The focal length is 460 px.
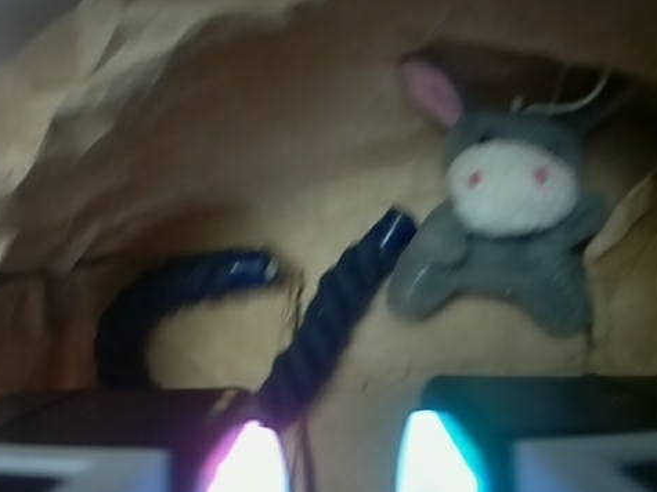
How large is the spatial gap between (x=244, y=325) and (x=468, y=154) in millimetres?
99

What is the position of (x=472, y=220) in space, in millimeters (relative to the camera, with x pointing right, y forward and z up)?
(42, 134, 7)

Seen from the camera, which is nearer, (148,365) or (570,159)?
(570,159)

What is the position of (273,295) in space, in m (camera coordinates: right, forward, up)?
(-0.020, 0.169, -0.018)

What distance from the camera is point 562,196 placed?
12.7 cm

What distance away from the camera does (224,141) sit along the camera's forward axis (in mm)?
150

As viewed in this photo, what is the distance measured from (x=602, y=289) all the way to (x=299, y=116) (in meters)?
0.111

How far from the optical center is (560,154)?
13.1 centimetres

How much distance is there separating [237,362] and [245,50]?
0.359 feet

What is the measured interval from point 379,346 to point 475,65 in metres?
0.095

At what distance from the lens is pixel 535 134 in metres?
0.133

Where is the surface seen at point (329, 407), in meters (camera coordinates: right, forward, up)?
(0.001, 0.163, -0.058)

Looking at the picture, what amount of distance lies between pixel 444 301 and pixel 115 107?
0.382 feet

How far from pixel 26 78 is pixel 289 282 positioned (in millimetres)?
106

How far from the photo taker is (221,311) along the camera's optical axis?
6.80 inches

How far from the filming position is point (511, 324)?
151 mm

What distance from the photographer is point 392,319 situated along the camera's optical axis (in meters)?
0.160

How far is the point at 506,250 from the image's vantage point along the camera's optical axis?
13.6 centimetres

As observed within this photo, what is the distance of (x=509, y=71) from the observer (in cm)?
13.5
